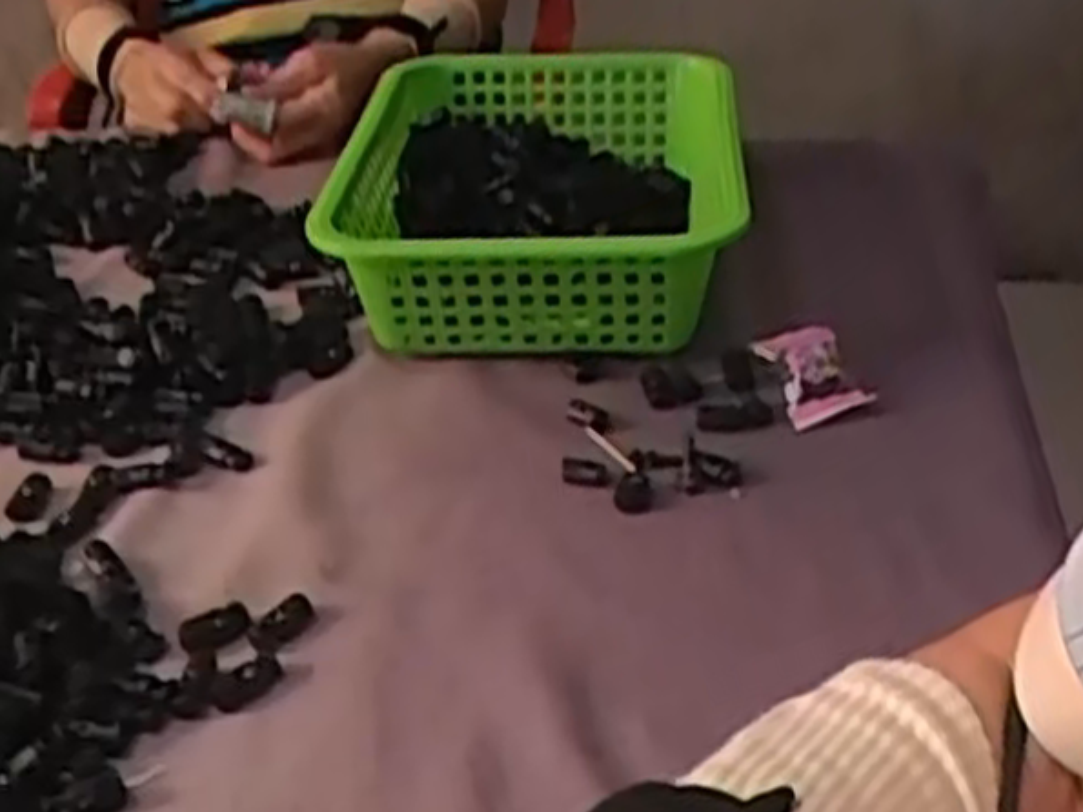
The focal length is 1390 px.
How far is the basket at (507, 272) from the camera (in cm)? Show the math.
Opposite edges: (305, 219), (751, 219)
Actual size ≈ 25.9 cm
Apparent size = 751 - 305 = 446 px
Depth = focal length * actual size / apparent size = 1390 * 25.9 / 446 = 80.7 cm
